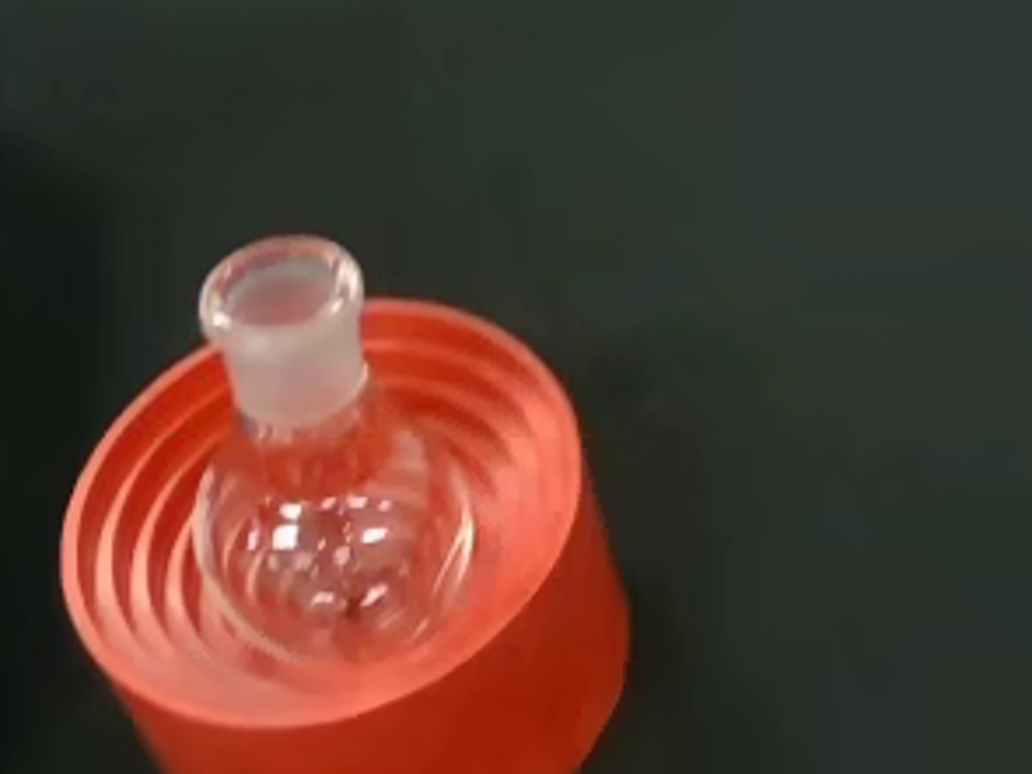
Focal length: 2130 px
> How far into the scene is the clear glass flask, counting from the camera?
14.2 in
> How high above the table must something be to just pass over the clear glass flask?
3.7 in
